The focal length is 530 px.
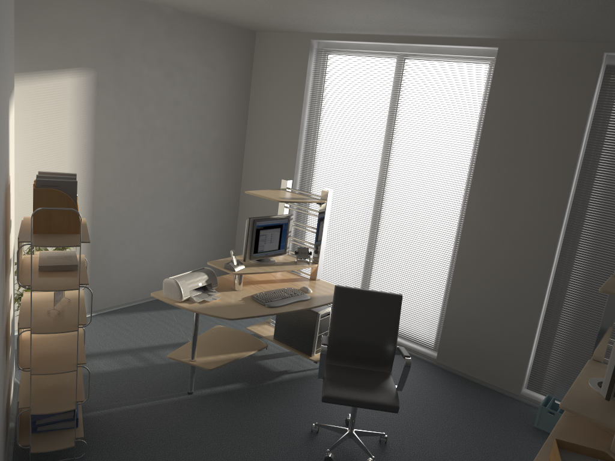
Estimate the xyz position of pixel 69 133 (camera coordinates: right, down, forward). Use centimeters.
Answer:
(-207, -84, 463)

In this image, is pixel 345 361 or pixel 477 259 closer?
pixel 345 361

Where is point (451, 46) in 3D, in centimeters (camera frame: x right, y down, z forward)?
(129, -165, 477)

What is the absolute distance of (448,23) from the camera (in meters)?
4.00

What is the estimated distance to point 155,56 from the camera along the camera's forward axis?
5118 mm

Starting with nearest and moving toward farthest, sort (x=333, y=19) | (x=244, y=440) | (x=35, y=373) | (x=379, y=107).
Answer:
(x=35, y=373) → (x=244, y=440) → (x=333, y=19) → (x=379, y=107)

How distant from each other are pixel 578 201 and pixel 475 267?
101 centimetres

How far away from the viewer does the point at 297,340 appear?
4.73 metres

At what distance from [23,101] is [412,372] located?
13.3 ft

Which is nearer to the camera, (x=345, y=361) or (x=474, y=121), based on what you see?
(x=345, y=361)

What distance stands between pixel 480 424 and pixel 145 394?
261 centimetres

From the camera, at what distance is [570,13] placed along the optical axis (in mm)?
3178

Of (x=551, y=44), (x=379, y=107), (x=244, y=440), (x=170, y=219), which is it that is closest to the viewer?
(x=244, y=440)

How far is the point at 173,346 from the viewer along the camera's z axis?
4823mm

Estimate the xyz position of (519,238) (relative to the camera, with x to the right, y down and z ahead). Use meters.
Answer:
(1.80, 0.06, 4.52)

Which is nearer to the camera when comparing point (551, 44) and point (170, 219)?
point (551, 44)

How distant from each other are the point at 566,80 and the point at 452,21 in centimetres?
106

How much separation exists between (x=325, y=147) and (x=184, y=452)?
3.41 metres

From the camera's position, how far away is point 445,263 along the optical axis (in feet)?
16.5

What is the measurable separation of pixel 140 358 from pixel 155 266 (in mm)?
1401

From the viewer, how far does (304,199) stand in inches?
180

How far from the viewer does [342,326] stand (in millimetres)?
3745

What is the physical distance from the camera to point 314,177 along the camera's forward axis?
5.88 metres
